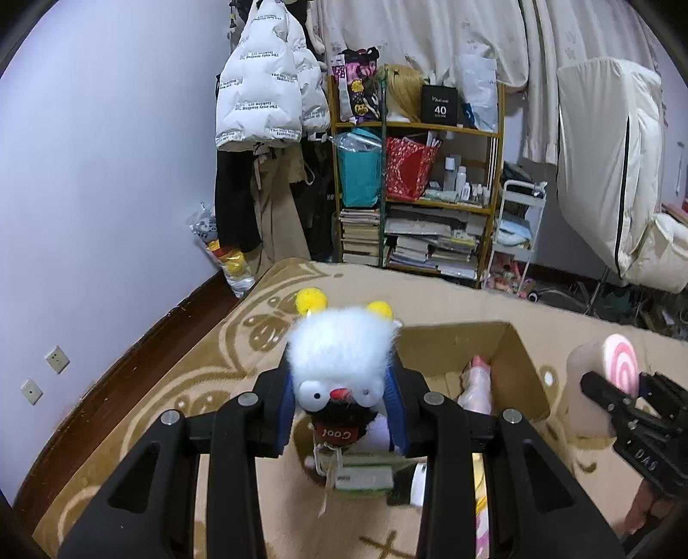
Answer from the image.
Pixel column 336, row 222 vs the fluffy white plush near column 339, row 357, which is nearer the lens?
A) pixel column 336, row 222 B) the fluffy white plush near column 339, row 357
B) the fluffy white plush near column 339, row 357
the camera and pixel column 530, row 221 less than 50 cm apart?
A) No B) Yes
A) No
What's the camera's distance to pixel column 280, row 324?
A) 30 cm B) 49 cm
B) 49 cm
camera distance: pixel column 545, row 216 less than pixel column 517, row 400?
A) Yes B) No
B) No
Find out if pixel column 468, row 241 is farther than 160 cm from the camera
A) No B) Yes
A) No
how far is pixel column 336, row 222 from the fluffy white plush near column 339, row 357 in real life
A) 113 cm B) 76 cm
A) 113 cm
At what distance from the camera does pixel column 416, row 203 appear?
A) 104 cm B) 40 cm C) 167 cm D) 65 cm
A) 104 cm
